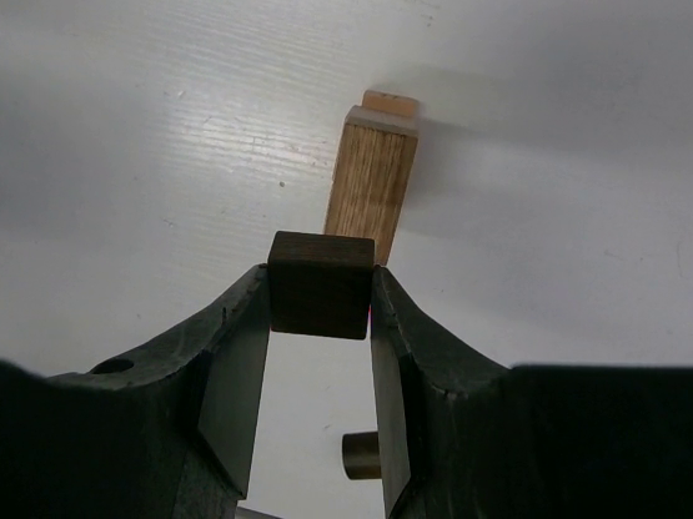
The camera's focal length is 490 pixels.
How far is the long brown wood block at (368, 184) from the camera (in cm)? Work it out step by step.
Real size ~ 2.9 cm
Edge pixels: (335, 177), (404, 193)
Size in pixels = sqrt((404 - 335)**2 + (193 - 177)**2) = 71 px
Depth = focal length * real size / size in pixels = 490 * 2.9 / 71 = 20.0 cm
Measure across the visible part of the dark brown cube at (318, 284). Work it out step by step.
Real size ~ 3.1 cm
Edge pixels: (314, 334), (323, 235)
Size in pixels = sqrt((323 - 314)**2 + (334 - 235)**2) = 99 px
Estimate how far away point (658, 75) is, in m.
0.223
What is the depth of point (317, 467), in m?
0.356
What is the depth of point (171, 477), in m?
0.066
